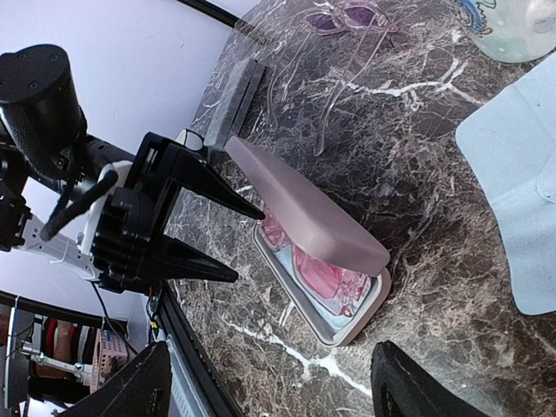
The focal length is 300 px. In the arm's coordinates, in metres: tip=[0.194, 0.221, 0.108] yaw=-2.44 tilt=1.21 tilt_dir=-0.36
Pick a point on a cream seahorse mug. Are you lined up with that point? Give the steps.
Cream seahorse mug: pixel (499, 25)
Going straight down, the gripper lands at: (412, 348)
Gap right in the picture ≈ 0.125 m
Gap up in the picture ≈ 0.140 m
Picture right, in the arm's axes = (cos(yaw), sin(yaw)) = (cos(-2.44), sin(-2.44)) = (-0.764, -0.645)
Picture up, in the arm's axes = (-sin(yaw), cos(yaw)) = (0.645, -0.764)
Move = gap right · picture right + gap up · picture up = 0.125 · (-0.764, -0.645) + 0.140 · (0.645, -0.764) = (-0.005, -0.188) m
New position = tip + move = (0.194, 0.221) + (-0.005, -0.188) = (0.189, 0.033) m
Distance to move = √((-0.005)² + (-0.188)²) = 0.188 m
Lined up (within 0.02 m)? 0.188 ≥ 0.02, so no
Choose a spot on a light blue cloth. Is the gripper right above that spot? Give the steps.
Light blue cloth: pixel (506, 141)
Going straight down, the gripper lands at: (412, 348)
Gap right in the picture ≈ 0.091 m
Gap up in the picture ≈ 0.097 m
Picture right, in the arm's axes = (cos(yaw), sin(yaw)) = (cos(-2.44), sin(-2.44)) = (-0.764, -0.645)
Picture up, in the arm's axes = (-sin(yaw), cos(yaw)) = (0.645, -0.764)
Move = gap right · picture right + gap up · picture up = 0.091 · (-0.764, -0.645) + 0.097 · (0.645, -0.764) = (-0.007, -0.133) m
New position = tip + move = (0.194, 0.221) + (-0.007, -0.133) = (0.187, 0.088) m
Distance to move = √((-0.007)² + (-0.133)²) = 0.133 m
Lined up (within 0.02 m)? 0.133 ≥ 0.02, so no
